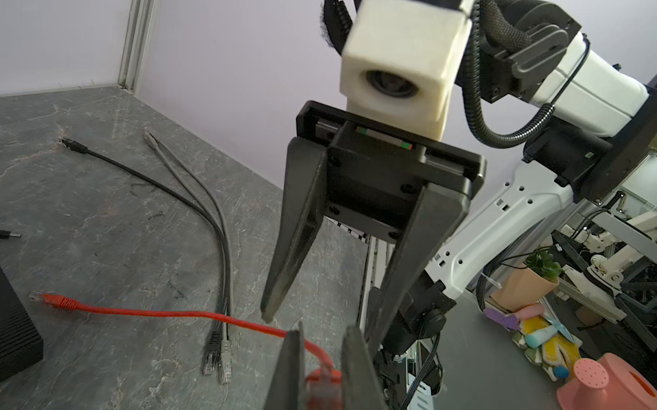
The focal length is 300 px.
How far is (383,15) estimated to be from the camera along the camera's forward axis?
8.3cm

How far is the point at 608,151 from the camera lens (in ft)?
1.141

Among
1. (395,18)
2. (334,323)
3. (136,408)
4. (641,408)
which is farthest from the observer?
(641,408)

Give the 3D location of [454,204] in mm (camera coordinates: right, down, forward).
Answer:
(56, -1, 139)

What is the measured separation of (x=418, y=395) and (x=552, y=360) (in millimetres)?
378

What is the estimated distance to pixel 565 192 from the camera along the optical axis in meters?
0.379

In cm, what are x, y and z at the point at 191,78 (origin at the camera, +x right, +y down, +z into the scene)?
(-34.5, -30.0, 72.6)

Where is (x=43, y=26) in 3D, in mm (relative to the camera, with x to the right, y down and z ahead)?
(-529, -309, 515)

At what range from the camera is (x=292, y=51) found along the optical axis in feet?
2.172

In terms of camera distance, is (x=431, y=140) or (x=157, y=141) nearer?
(x=431, y=140)

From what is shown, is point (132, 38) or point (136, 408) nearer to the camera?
point (136, 408)

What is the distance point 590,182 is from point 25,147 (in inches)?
30.24

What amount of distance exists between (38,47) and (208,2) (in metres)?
0.338

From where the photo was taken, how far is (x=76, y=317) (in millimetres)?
321

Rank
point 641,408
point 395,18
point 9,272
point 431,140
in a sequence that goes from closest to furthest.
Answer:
point 395,18, point 431,140, point 9,272, point 641,408

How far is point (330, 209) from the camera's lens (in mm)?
198

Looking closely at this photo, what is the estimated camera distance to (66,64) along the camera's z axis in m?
0.591

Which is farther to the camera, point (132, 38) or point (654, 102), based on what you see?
point (132, 38)

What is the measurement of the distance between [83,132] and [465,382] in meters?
0.773

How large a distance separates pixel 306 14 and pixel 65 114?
50.7 centimetres

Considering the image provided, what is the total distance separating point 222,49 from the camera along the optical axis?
68.6cm

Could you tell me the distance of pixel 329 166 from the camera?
0.164m

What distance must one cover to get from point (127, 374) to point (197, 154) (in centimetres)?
43.3
